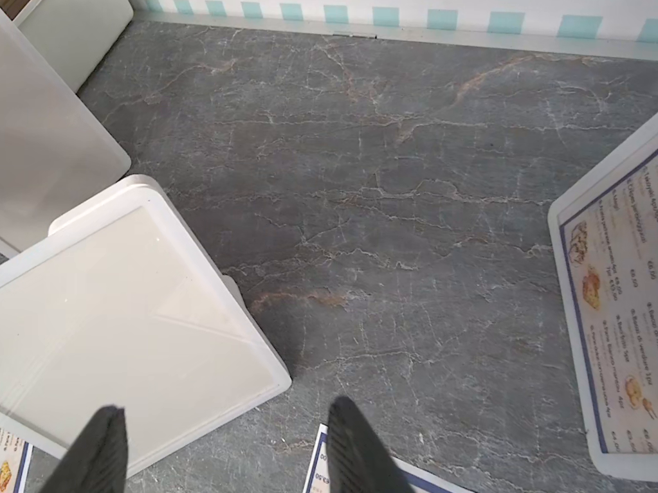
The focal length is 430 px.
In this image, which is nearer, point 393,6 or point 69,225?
point 69,225

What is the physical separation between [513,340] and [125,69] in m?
0.538

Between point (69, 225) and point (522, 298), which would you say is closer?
point (69, 225)

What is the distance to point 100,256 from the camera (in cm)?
20.1

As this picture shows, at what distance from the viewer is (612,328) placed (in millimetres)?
314

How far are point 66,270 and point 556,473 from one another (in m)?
0.317

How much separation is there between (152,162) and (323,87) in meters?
0.213

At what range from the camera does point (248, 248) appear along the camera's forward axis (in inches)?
16.24

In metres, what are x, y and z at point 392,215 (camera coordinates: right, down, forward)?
(0.051, -0.028, 0.409)

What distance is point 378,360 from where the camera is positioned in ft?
1.189

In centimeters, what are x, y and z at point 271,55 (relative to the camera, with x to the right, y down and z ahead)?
(-7.1, -21.9, 51.0)

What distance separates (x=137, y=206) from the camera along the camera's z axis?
19.1 centimetres

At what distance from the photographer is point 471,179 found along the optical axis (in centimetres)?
41.4

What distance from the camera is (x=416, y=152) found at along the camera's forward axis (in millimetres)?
432

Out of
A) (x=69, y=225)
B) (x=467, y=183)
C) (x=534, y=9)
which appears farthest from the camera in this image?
(x=534, y=9)

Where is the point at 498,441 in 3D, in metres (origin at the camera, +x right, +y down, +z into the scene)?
(0.103, 0.117, 0.337)

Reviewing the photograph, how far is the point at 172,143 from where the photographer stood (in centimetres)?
48.0

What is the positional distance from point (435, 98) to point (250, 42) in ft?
0.782

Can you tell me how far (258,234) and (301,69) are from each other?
0.655 ft

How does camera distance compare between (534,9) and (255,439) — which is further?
(534,9)

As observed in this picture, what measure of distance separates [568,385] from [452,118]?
0.222m

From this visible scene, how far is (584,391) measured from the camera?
334 millimetres

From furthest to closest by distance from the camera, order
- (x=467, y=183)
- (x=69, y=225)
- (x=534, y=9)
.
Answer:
1. (x=534, y=9)
2. (x=467, y=183)
3. (x=69, y=225)
